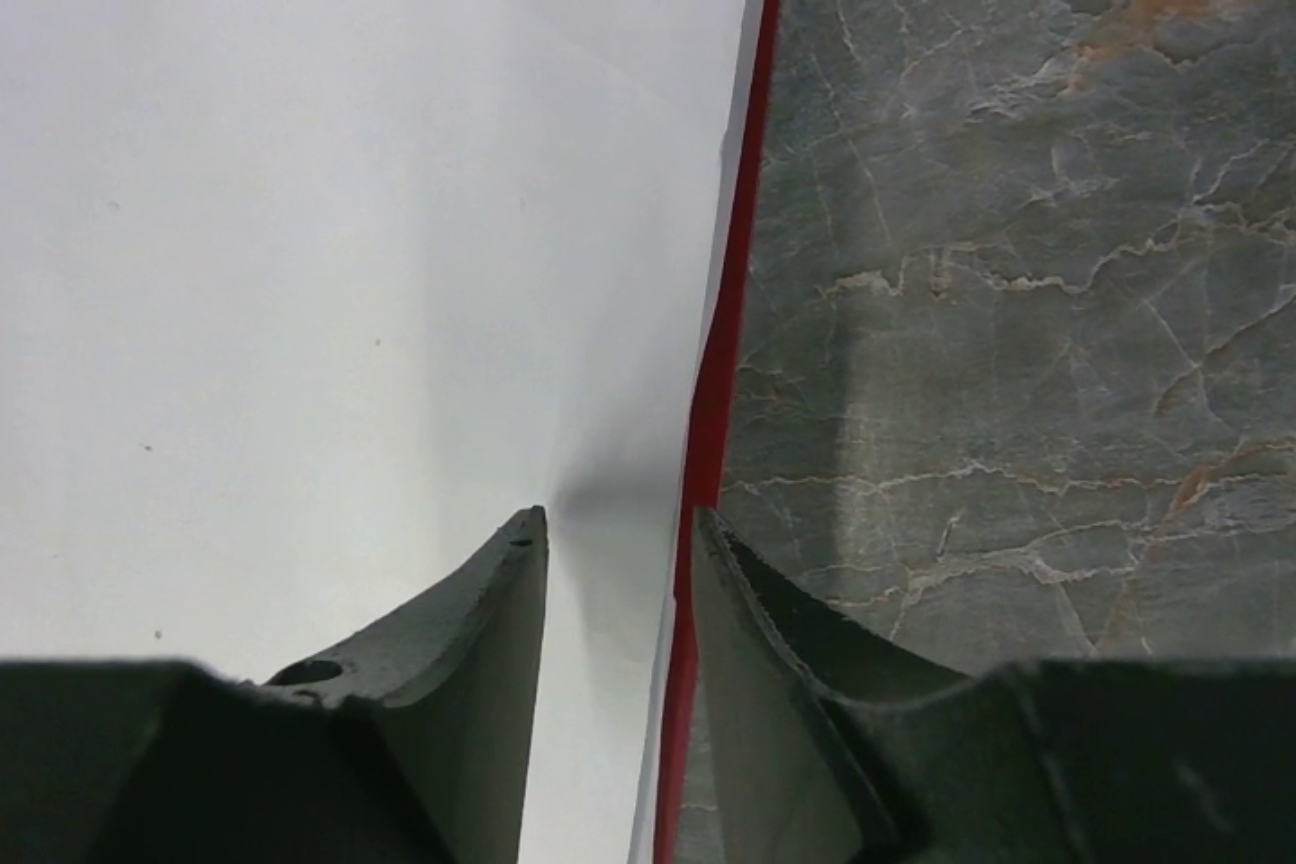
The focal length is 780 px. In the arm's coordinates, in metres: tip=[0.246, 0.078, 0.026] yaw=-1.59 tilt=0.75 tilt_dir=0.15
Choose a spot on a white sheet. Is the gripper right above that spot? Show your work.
White sheet: pixel (296, 243)
Going straight down, the gripper lands at: (632, 503)
Error right in the image ≈ -0.073 m
Error up in the image ≈ 0.056 m
Image right, in the arm's axes = (cos(yaw), sin(yaw)) = (cos(-1.59), sin(-1.59)) = (-0.019, -1.000)
Image up, in the arm's axes = (-sin(yaw), cos(yaw)) = (1.000, -0.019)
Move = error right × image right + error up × image up = -0.073 × (-0.019, -1.000) + 0.056 × (1.000, -0.019) = (0.057, 0.072) m
New position = tip + move = (0.246, 0.078) + (0.057, 0.072) = (0.303, 0.150) m
Length of the move = √(0.057² + 0.072²) = 0.092 m
Lined up (within 0.02 m)? 0.092 ≥ 0.02, so no
